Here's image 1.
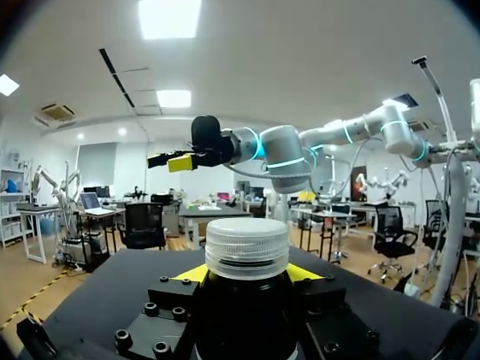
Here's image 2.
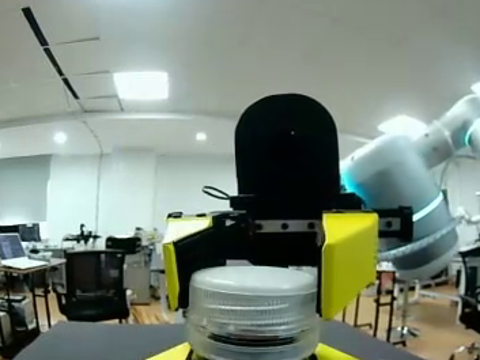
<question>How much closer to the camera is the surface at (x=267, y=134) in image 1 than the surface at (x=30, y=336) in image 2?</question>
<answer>4.7 ft</answer>
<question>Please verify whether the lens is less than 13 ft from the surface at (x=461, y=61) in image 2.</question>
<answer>yes</answer>
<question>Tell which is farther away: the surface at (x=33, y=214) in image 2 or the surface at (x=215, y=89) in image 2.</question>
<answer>the surface at (x=33, y=214) in image 2</answer>
